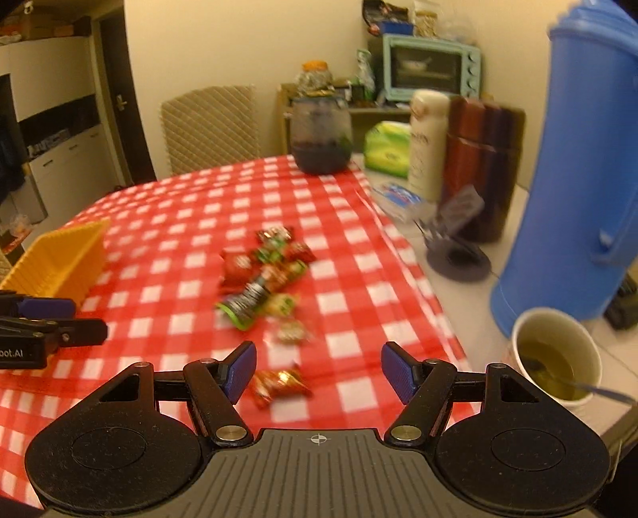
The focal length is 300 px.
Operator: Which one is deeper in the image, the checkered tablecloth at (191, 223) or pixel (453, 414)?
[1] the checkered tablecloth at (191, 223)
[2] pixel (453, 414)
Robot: [1]
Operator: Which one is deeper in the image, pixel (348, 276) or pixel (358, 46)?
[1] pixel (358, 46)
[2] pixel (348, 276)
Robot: [1]
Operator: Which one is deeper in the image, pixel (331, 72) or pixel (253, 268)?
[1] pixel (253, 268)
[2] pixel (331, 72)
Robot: [2]
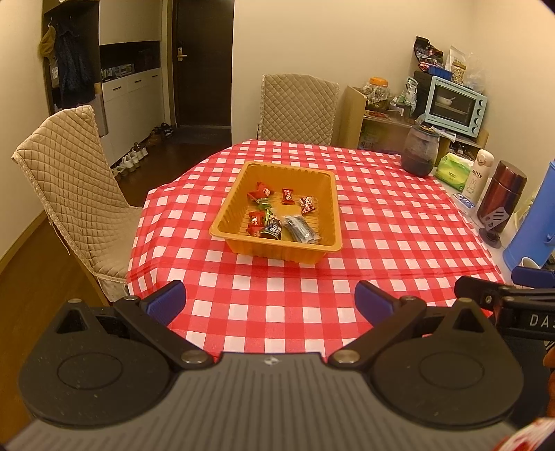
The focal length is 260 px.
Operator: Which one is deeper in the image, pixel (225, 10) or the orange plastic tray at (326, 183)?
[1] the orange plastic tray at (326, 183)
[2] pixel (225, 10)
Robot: [2]
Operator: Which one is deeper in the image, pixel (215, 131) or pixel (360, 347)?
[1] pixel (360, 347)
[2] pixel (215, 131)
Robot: [2]
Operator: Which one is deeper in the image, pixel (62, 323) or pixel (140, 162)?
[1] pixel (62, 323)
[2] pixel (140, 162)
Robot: [2]
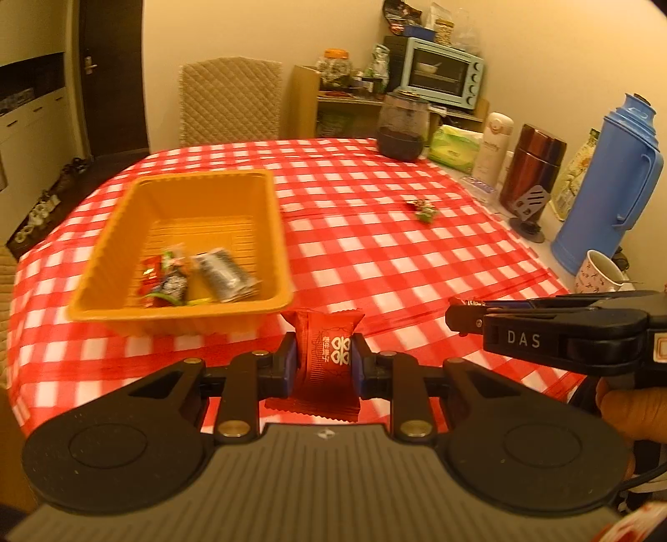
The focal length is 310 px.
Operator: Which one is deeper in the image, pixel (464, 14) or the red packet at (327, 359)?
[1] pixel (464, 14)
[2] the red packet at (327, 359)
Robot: [1]
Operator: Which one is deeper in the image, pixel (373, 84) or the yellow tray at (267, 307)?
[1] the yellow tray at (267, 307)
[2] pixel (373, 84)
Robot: [2]
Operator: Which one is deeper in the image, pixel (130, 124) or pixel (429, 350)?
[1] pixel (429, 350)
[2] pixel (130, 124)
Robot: [2]
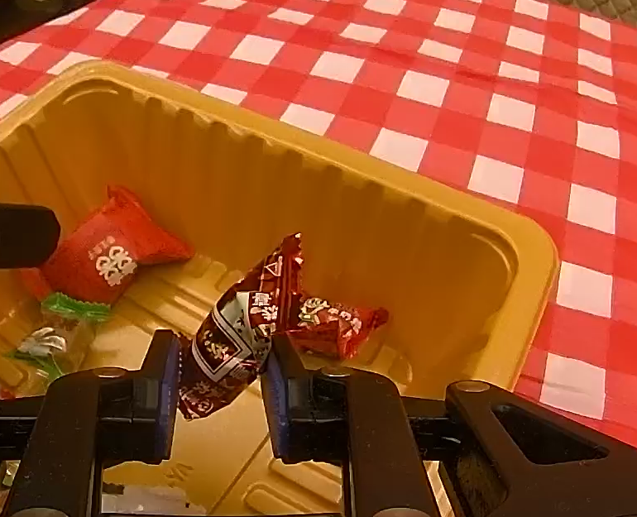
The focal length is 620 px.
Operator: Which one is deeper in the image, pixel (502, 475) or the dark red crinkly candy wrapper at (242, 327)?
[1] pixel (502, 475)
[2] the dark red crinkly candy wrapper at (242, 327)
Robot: [2]
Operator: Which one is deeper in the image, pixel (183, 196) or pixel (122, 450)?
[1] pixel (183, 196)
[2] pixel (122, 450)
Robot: [1]
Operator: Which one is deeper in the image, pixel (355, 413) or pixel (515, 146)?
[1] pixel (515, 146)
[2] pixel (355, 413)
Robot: [1]
